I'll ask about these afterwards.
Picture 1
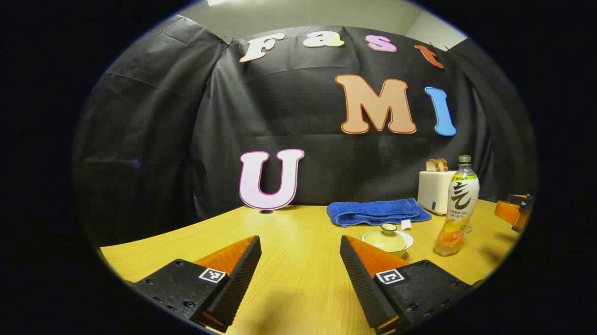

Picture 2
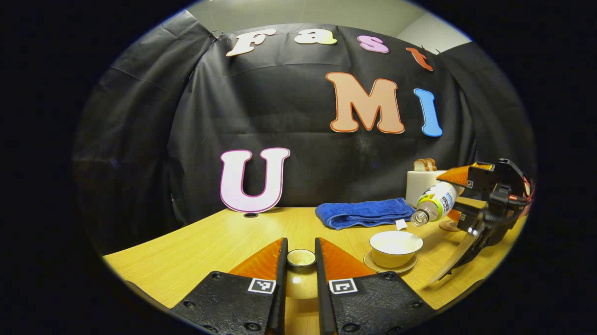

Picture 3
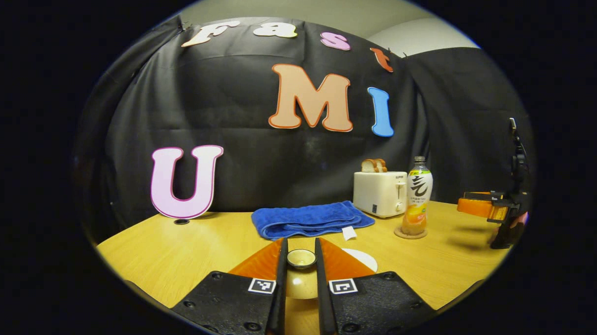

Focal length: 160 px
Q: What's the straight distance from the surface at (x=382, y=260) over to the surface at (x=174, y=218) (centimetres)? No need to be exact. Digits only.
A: 65
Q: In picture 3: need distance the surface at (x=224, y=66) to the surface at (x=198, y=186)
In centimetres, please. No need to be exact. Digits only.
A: 59
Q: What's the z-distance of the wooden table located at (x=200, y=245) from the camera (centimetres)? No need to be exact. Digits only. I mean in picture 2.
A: 26
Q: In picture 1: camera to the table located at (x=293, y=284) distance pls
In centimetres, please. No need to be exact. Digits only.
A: 17
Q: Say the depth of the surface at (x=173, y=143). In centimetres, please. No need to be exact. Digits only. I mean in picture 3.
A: 50
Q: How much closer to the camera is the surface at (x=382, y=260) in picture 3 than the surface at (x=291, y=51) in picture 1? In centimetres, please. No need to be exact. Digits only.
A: 45
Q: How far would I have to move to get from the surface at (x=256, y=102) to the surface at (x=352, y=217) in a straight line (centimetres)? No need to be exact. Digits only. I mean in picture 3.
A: 59
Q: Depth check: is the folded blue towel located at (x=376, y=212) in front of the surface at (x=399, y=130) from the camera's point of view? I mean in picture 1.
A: Yes.
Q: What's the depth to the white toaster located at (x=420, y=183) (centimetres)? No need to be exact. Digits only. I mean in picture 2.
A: 50
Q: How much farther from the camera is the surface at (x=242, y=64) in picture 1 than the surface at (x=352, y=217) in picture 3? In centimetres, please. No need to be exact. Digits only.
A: 29
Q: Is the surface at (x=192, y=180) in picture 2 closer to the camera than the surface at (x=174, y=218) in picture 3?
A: No.
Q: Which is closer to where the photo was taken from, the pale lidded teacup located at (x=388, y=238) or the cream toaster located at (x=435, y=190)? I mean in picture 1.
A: pale lidded teacup
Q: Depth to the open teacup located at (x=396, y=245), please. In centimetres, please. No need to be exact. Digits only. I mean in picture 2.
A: 19
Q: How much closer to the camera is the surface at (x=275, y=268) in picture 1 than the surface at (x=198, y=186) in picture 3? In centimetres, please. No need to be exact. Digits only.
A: 28
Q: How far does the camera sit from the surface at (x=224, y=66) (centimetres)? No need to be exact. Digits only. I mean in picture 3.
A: 50
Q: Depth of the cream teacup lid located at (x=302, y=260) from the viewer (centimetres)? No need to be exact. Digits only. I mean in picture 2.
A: 12
